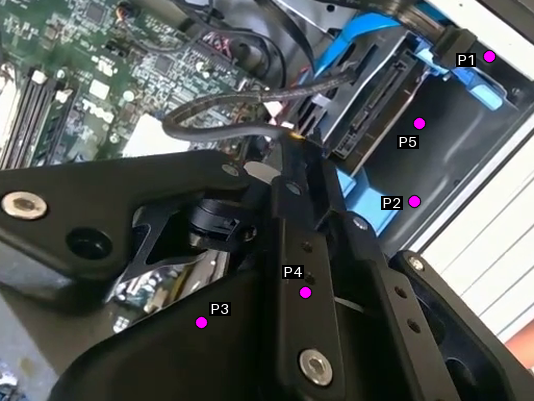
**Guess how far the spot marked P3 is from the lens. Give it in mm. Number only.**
74

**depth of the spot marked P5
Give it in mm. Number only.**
274

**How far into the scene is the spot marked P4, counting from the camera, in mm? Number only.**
81

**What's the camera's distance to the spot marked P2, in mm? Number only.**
236

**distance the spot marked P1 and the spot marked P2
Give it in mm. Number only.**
90

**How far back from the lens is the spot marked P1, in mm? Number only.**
174

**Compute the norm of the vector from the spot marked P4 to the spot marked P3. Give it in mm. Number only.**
20

